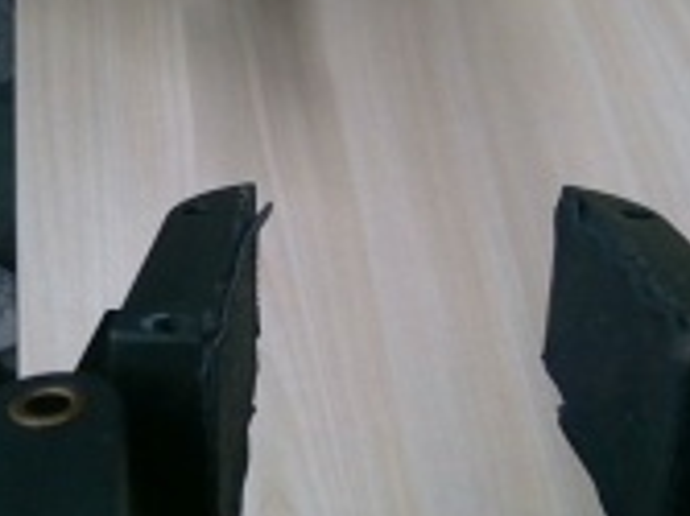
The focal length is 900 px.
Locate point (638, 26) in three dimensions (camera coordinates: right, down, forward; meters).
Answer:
(0.092, -0.073, 0.281)

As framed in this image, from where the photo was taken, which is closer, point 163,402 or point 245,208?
point 163,402

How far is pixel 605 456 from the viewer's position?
8.9 cm

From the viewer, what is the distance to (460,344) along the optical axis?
25.1 cm

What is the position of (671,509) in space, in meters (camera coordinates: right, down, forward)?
(0.027, 0.021, 0.078)

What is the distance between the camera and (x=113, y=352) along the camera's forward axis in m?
0.07

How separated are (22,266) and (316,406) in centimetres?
10.4

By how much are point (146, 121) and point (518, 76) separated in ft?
0.40

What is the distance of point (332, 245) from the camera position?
26.7 cm

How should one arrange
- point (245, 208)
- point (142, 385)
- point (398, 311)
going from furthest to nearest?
point (398, 311), point (245, 208), point (142, 385)

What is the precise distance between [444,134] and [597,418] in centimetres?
19.3

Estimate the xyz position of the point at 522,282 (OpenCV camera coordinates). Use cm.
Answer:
(5.0, 0.7, 25.6)

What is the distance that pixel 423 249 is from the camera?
0.863ft

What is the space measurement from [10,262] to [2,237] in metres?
0.01

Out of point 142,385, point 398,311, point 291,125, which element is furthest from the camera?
point 291,125

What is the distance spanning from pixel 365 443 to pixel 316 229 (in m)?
0.07

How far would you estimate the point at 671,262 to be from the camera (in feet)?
0.28

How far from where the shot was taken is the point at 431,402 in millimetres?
247

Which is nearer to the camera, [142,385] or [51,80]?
[142,385]

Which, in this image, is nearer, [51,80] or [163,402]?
[163,402]

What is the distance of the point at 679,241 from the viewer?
89mm

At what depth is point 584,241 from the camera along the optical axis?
9.3cm

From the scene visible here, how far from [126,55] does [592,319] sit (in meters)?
0.25
